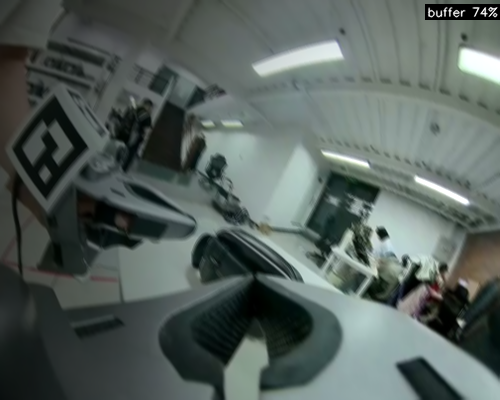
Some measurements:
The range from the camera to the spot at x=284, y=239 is 373 cm.
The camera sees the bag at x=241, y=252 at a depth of 32 cm.
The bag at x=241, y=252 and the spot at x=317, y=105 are 313 cm apart.
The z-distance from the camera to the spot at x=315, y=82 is 184 cm.
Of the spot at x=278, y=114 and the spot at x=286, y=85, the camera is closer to the spot at x=286, y=85.
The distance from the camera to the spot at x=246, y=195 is 414 cm.
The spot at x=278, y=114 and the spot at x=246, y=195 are 232 cm apart.
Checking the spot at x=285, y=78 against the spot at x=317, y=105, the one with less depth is the spot at x=285, y=78.
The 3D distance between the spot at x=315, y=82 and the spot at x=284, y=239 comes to 342 cm.
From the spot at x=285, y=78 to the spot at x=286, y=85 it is 17 cm.
